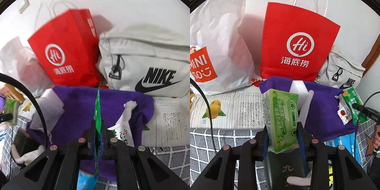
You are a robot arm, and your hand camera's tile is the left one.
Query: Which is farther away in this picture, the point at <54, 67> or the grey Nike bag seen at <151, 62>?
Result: the point at <54, 67>
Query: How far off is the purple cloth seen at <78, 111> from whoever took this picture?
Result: 269 millimeters
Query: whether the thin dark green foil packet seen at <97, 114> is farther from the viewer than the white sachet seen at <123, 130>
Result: no
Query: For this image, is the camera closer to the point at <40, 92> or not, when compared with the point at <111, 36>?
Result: no
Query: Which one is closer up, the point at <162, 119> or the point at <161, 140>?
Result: the point at <161, 140>
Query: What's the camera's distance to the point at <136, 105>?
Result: 193 millimeters
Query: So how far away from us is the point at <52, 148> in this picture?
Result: 61 millimeters
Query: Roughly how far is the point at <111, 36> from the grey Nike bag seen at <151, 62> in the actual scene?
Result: 116 millimeters
